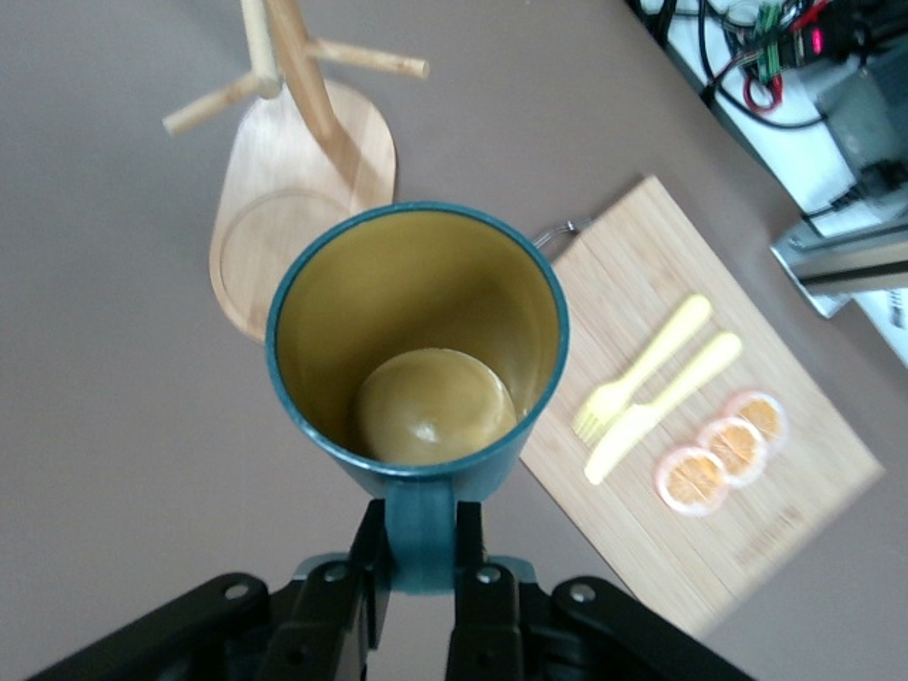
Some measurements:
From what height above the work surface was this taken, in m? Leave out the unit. 0.463
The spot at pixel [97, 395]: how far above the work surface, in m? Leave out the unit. 0.000
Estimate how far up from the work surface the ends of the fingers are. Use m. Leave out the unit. 0.299
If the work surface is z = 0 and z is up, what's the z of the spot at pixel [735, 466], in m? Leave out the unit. 0.018
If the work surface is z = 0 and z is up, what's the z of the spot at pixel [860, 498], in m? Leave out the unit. 0.000
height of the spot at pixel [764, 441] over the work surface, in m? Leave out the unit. 0.019
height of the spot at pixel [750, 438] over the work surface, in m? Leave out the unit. 0.020
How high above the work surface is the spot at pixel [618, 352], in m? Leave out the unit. 0.015
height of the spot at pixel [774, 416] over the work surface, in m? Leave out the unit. 0.017
